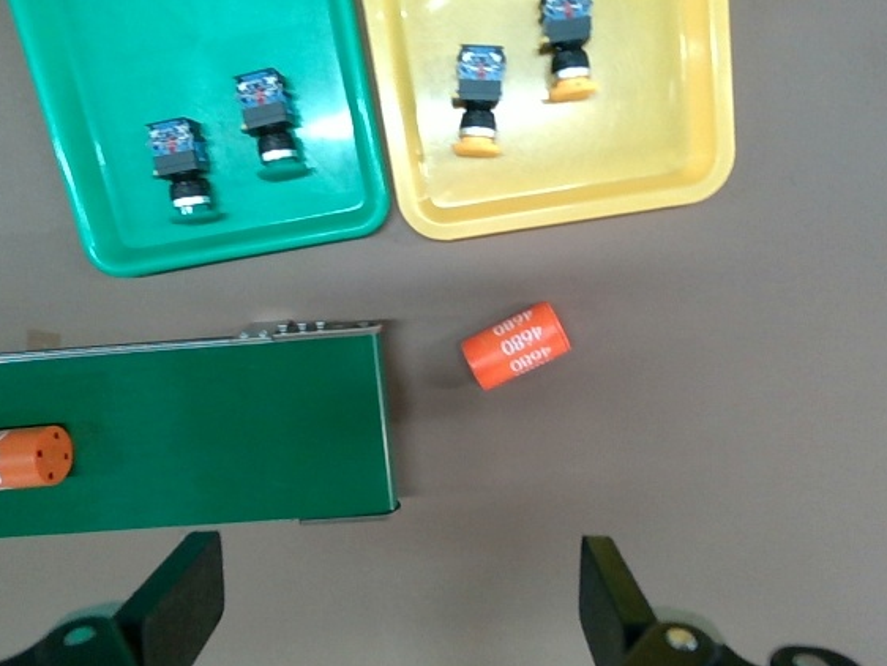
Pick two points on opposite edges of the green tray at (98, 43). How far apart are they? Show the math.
True size ~ 25.4 cm
Opposite edges: (44, 116), (366, 59)
Size in pixels = sqrt((366 - 44)**2 + (116 - 59)**2) = 327 px
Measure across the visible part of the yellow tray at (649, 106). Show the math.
True size ~ 26.5 cm
Opposite edges: (379, 95), (730, 80)
Size in pixels = sqrt((730 - 379)**2 + (95 - 80)**2) = 351 px
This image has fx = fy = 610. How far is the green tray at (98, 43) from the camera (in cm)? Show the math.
Distance = focal length * true size / size in pixels = 610 * 25.4 / 327 = 47.4 cm
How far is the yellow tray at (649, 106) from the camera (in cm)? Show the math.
Distance = focal length * true size / size in pixels = 610 * 26.5 / 351 = 46.1 cm
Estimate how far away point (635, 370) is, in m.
0.539
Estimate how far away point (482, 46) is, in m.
0.454
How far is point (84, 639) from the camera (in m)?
0.104
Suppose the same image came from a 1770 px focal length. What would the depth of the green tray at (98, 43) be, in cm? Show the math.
Distance = focal length * true size / size in pixels = 1770 * 25.4 / 327 = 137.5 cm
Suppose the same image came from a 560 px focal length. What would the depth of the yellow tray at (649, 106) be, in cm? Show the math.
Distance = focal length * true size / size in pixels = 560 * 26.5 / 351 = 42.3 cm
